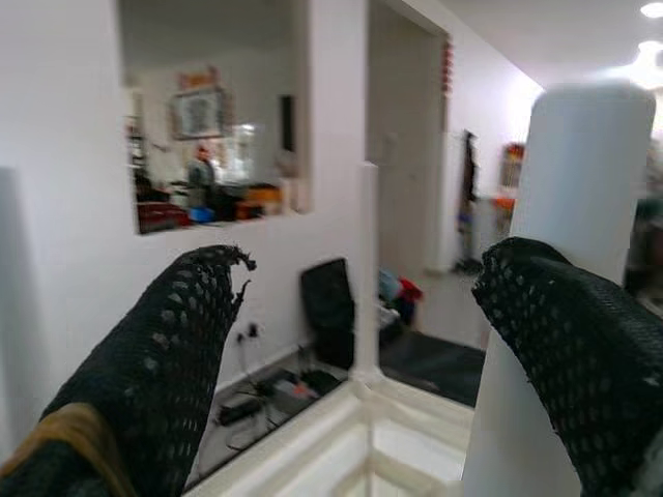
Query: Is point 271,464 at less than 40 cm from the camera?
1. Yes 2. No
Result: 2. No
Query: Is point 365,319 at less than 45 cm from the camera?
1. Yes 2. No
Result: 2. No
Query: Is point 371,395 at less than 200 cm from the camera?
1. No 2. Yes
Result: 2. Yes
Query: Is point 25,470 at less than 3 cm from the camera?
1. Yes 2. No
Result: 2. No
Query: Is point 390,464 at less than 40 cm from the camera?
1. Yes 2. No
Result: 2. No
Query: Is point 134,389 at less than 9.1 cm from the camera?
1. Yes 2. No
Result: 1. Yes
